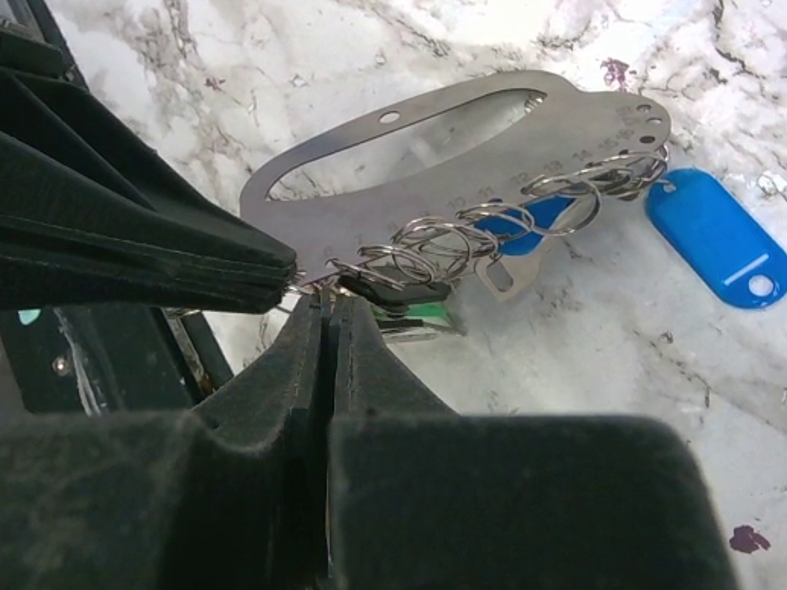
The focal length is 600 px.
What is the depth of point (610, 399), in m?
0.196
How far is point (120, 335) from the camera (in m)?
0.332
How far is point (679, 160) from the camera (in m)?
0.193
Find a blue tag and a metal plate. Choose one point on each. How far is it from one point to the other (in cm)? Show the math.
Blue tag: pixel (708, 227), depth ≈ 18.2 cm
Metal plate: pixel (576, 128), depth ≈ 18.2 cm
Offset across the image ≈ 5.1 cm
Depth offset = 18.2 - 18.2 = 0.0 cm
Distance = √(offset across the image² + depth offset²) = √(5.1² + 0.0²) = 5.1 cm
